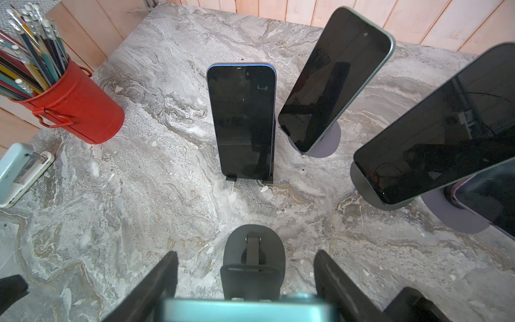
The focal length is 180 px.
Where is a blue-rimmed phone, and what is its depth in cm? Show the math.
Position in the image: (241, 123)
Opposite edges: (239, 178), (241, 63)
Apparent size = sqrt((241 - 239)^2 + (178 - 63)^2) = 115 px
Physical size ≈ 14.4 cm
Distance from the camera = focal length * physical size / apparent size = 180 * 14.4 / 115 = 22.5 cm
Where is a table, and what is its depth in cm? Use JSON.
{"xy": [139, 223], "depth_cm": 27.8}
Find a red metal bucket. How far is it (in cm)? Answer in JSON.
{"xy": [80, 111], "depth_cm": 29.1}
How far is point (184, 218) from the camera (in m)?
0.273
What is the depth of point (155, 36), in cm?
46.6
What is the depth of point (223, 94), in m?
0.191
